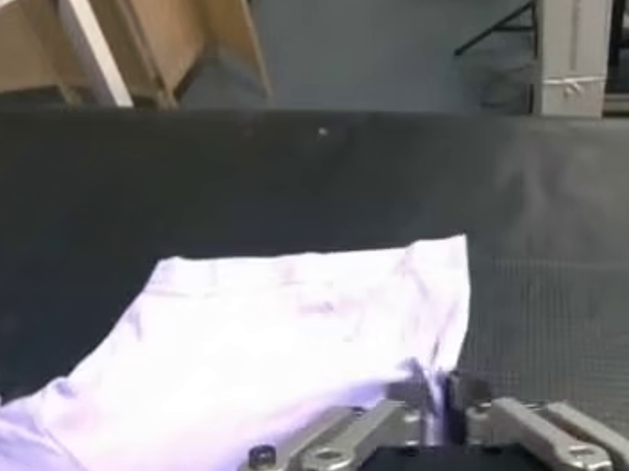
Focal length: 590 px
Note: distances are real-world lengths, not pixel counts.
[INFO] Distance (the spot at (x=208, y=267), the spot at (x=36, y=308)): 9 cm
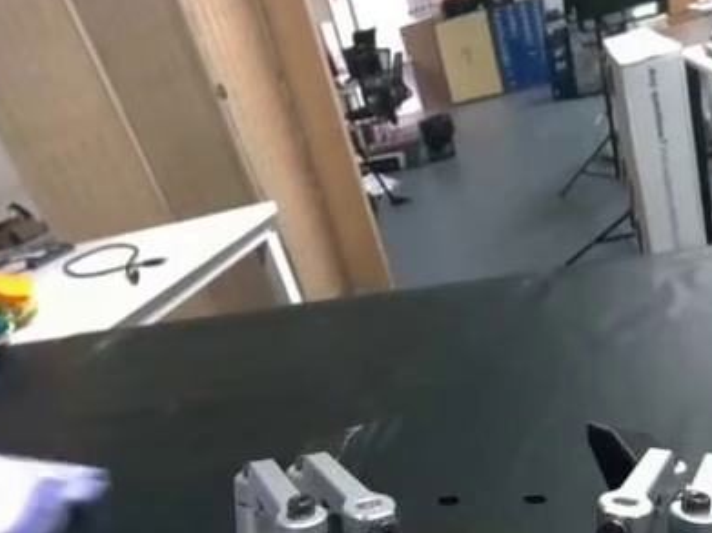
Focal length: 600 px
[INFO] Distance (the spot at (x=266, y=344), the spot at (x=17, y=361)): 42 cm
